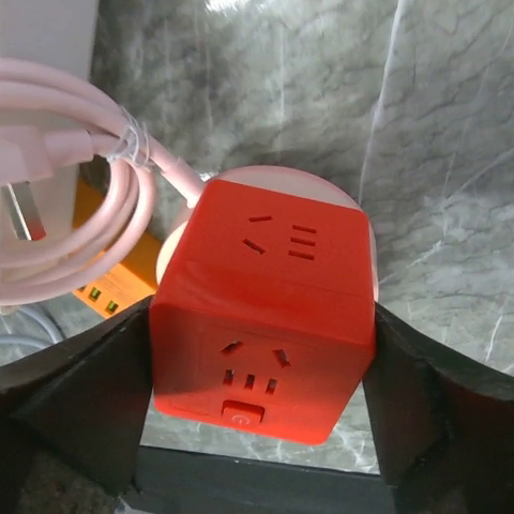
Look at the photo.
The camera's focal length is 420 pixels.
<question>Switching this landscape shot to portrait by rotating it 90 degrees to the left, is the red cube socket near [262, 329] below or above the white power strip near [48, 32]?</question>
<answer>above</answer>
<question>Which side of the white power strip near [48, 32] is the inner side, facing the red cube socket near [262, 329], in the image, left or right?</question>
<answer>right</answer>
